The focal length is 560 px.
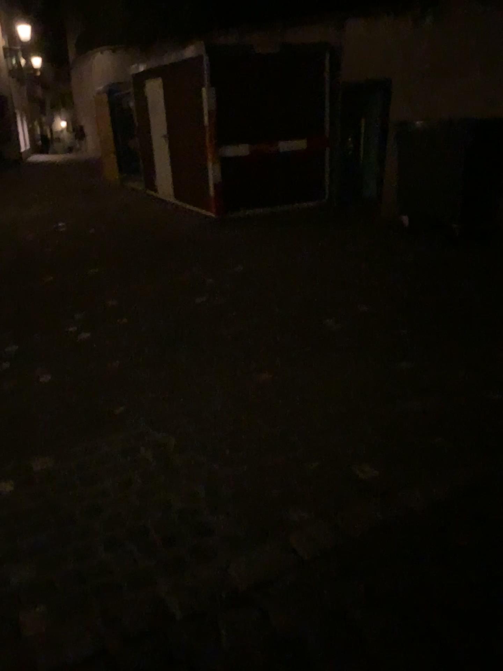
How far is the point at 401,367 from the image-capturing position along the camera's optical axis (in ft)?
11.4

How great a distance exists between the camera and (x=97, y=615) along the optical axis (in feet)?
5.92

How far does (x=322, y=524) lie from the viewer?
2.18 metres

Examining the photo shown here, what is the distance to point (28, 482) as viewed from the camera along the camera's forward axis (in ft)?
8.20

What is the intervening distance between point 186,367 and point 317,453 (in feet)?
4.30

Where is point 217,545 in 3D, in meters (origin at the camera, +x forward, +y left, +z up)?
(2.09, 0.12, -0.80)

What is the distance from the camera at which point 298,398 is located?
3.17 metres

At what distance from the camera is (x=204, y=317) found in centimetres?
463

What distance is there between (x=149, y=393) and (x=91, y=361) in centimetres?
74

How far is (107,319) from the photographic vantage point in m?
4.76

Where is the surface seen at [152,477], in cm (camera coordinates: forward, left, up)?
(252, 44, -67)

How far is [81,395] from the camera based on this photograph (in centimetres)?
336

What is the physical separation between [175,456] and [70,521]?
0.58 meters

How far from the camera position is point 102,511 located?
7.55 ft

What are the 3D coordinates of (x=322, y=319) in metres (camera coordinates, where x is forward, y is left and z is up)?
(4.37, -0.56, 0.06)
